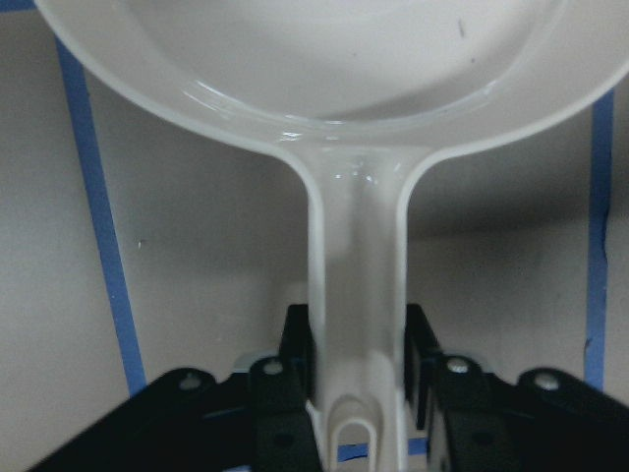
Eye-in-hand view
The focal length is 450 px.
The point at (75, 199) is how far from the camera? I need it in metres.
~0.213 metres
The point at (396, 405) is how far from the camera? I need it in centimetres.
~14.0 centimetres
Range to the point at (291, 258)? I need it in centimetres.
~21.8 centimetres
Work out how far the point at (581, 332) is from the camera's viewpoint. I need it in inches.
~8.9 inches
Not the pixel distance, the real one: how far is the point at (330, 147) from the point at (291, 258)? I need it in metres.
~0.085 metres
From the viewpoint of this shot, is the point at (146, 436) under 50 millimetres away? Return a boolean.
false
